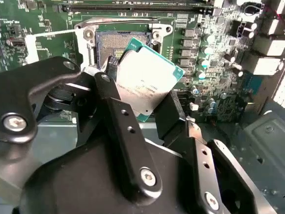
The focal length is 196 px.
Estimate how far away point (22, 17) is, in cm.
19.7
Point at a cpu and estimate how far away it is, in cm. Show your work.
Location: (145, 76)
Edge pixels: (118, 65), (164, 96)
Span in pixels = √((164 - 118)² + (96 - 65)²) = 55 px
True span ≈ 4.4 cm
Distance from the camera = focal length · true span / span in pixels = 196 · 4.4 / 55 = 15.7 cm
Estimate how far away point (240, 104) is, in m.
0.244
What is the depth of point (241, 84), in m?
0.243
